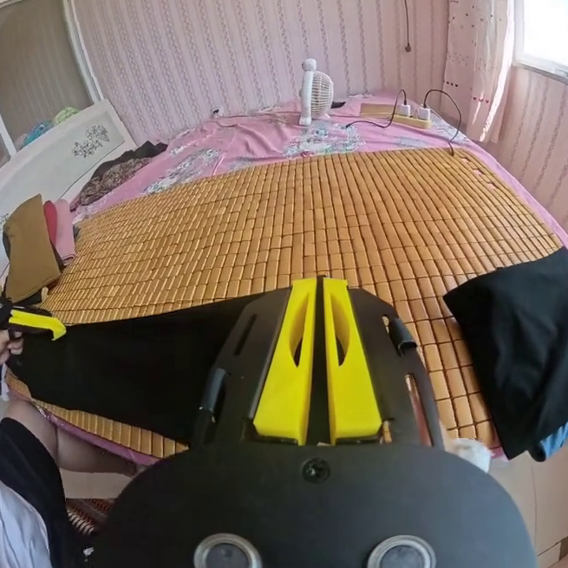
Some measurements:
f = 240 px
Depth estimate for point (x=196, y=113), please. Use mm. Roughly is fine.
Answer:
about 1590 mm
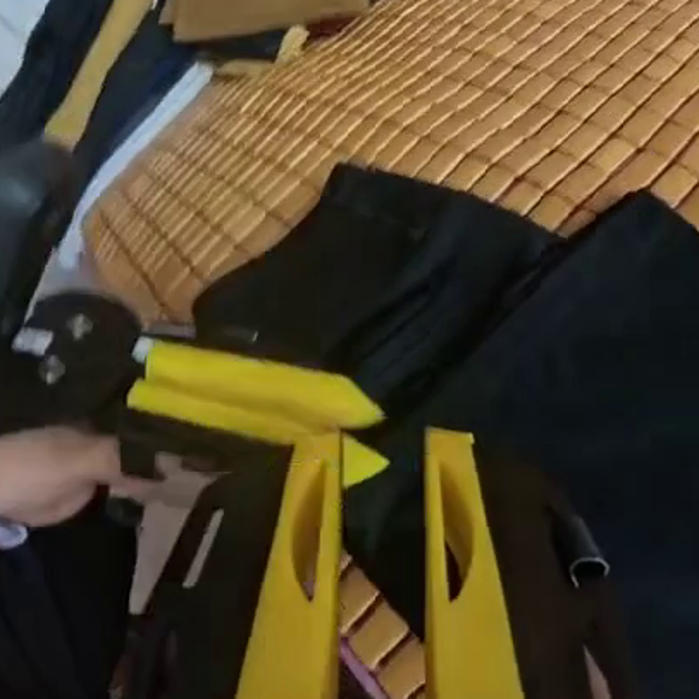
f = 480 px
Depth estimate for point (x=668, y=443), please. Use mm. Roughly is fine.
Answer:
about 204 mm
